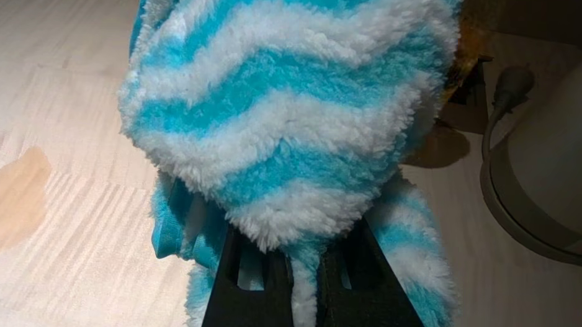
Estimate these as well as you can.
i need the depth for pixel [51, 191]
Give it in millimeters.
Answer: 372 millimeters.
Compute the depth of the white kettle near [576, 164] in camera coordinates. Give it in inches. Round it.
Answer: 13 inches.
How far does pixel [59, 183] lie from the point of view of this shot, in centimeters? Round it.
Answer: 38 centimeters.
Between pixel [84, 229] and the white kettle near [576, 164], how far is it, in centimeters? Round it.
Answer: 42 centimeters.
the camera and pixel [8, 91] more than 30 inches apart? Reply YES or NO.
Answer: NO.
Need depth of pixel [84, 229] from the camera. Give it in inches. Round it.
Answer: 14 inches.
